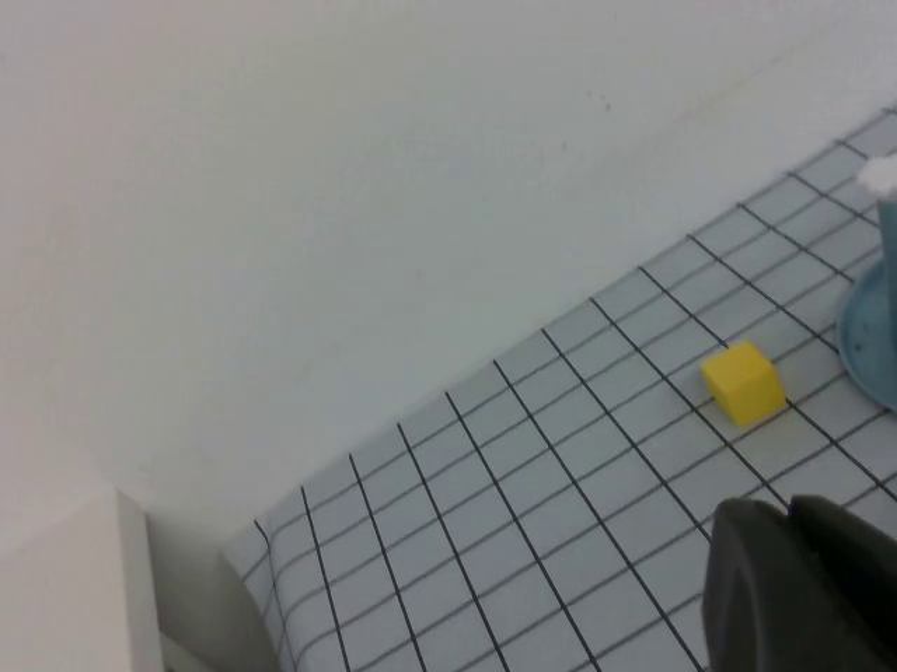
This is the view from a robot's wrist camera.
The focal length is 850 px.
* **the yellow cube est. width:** 1.7 inches
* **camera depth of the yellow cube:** 22.1 inches
